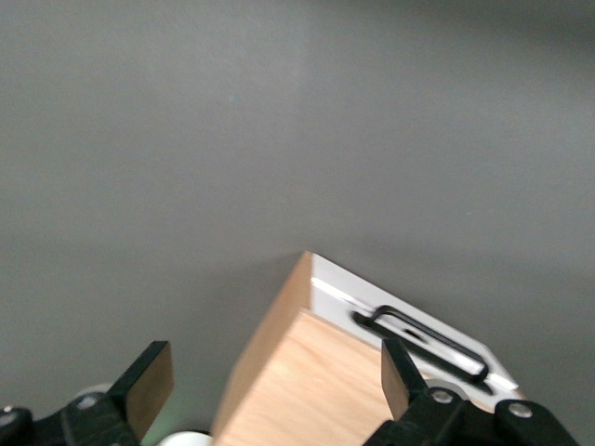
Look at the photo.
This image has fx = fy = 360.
### Camera-to-handle seen at <440, 338> range? Report lengths in centimetres. Return JSON.
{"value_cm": 42.9}

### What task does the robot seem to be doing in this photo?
The gripper seems to be reaching for a small wooden box with a handle, perhaps to open or close it.

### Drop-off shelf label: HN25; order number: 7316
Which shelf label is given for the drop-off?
HN25

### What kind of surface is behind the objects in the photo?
A plain grey surface

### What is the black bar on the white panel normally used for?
Pulling something open

### Are the camera and the spot at pixel <40, 390> more than 50 cm apart? Return JSON.
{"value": true}

